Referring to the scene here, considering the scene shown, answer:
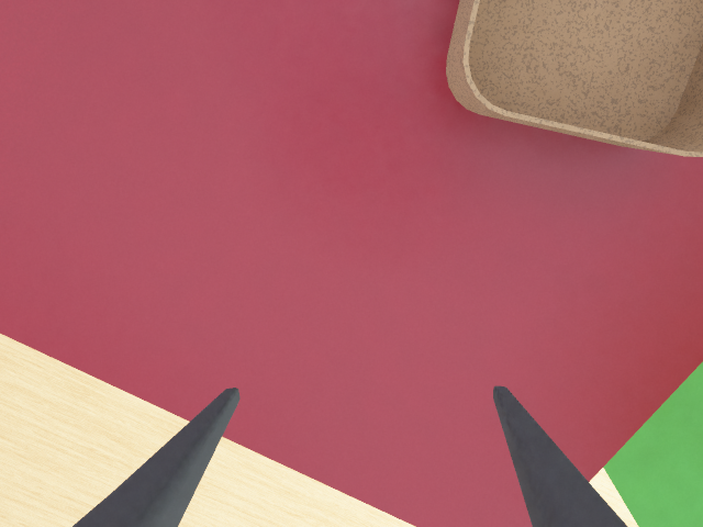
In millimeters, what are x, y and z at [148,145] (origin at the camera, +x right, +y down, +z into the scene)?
(-123, -72, 294)

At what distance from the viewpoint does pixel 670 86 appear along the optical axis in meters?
0.253

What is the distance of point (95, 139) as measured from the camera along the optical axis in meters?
0.295

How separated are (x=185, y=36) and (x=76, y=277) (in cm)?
17.4

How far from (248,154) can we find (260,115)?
0.081ft

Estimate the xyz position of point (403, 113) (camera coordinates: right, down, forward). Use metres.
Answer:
(0.032, -0.091, 0.274)

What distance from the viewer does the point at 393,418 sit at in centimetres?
34.5

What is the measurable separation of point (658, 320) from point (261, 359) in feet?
0.932

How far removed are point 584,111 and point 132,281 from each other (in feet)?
1.022

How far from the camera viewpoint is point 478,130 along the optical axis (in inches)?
10.77

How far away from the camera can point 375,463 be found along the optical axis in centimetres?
36.0

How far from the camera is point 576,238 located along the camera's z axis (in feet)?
0.951

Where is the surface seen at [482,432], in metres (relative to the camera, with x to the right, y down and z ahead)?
(0.102, 0.130, 0.344)

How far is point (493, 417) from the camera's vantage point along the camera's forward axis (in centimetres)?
33.9

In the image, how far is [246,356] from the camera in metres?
0.337

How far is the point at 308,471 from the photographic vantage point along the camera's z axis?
36.7 centimetres
